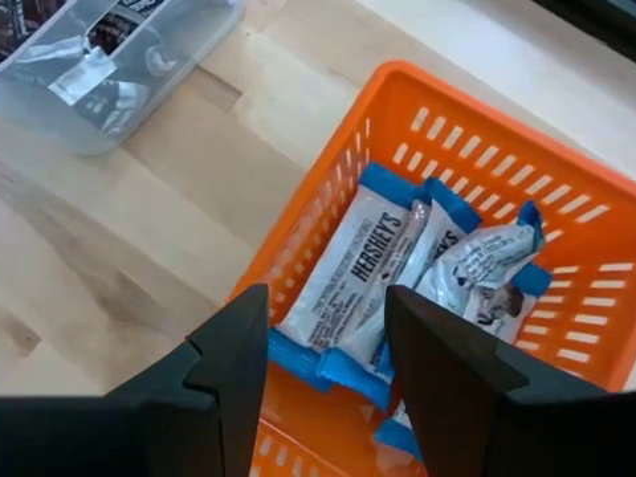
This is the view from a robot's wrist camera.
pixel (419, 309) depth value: 9.1 cm
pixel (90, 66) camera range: 17.3 cm
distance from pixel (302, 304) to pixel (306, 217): 4.0 cm
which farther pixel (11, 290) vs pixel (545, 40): pixel (545, 40)
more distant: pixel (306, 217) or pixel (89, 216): pixel (89, 216)
